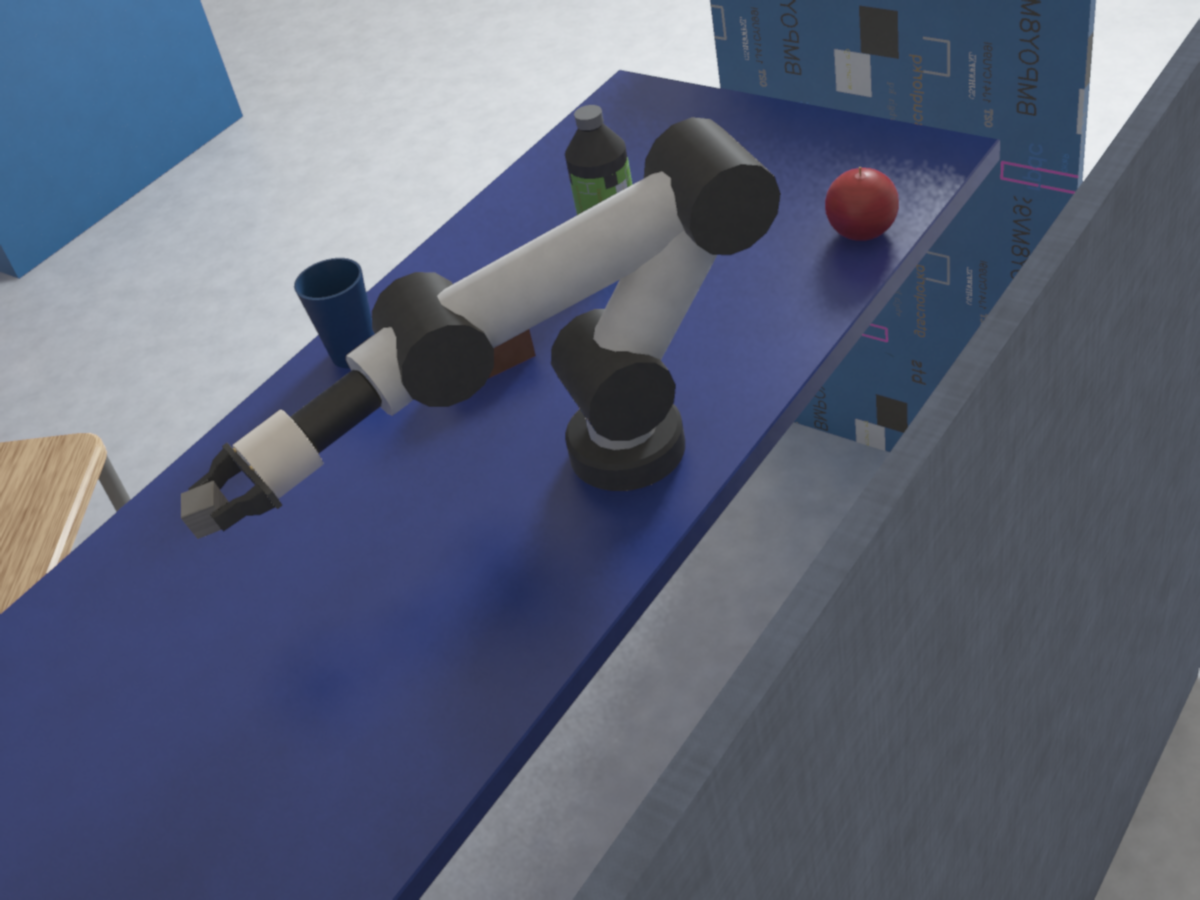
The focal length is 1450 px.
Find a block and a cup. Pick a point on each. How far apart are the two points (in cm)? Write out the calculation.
Block: pixel (201, 509), depth ~ 120.3 cm
Cup: pixel (339, 311), depth ~ 149.1 cm
Difference across the image ~ 20.2 cm
Depth difference = 149.1 - 120.3 = 28.8 cm
Total distance = sqrt(difference across the image**2 + depth difference**2) = sqrt(20.2**2 + 28.8**2) = 35.2 cm
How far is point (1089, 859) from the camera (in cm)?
171.6
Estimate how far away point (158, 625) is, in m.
1.315
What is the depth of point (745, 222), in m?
1.215
